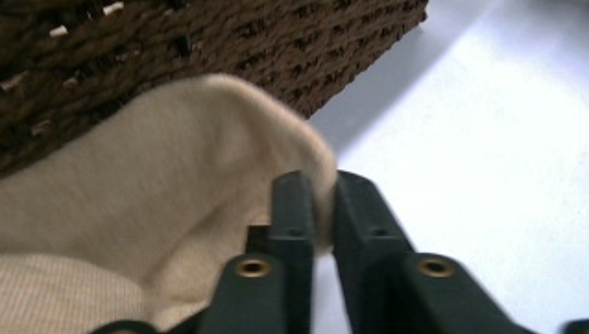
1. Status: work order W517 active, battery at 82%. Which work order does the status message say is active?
The active work order is W517.
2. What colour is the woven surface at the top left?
The woven surface is dark brown.
3. What is the distance between the camera and the spot at pixel (453,109)? Report lengths in millimeters.
207 mm
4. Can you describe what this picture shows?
A dark gripper is closed on the edge of a beige cloth beside a brown woven basket, with a pale white surface to the right.
